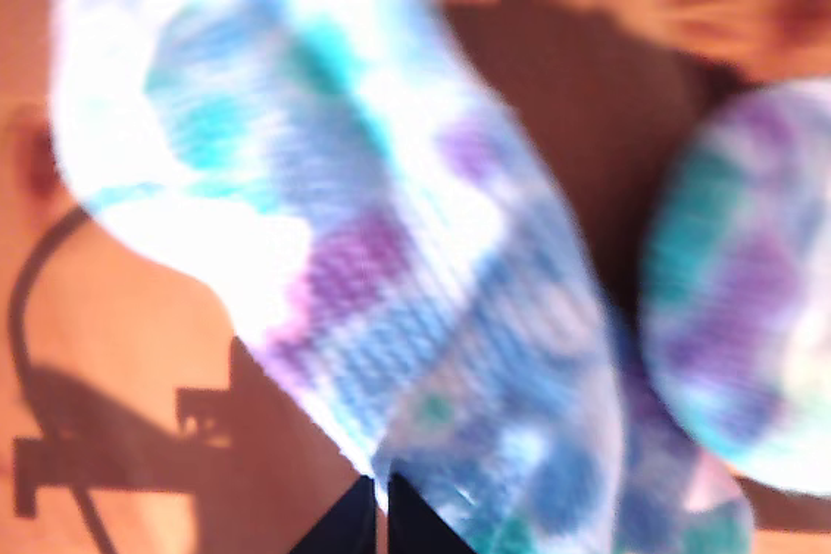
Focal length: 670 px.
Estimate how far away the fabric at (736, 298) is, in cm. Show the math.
True size ~ 6.4 cm
Opposite edges: (736, 100), (736, 466)
Size in pixels = 466 - 100 = 366 px
Depth = focal length * true size / size in pixels = 670 * 6.4 / 366 = 11.7 cm
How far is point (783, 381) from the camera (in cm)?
11.0
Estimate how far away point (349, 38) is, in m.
0.118
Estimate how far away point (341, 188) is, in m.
0.119
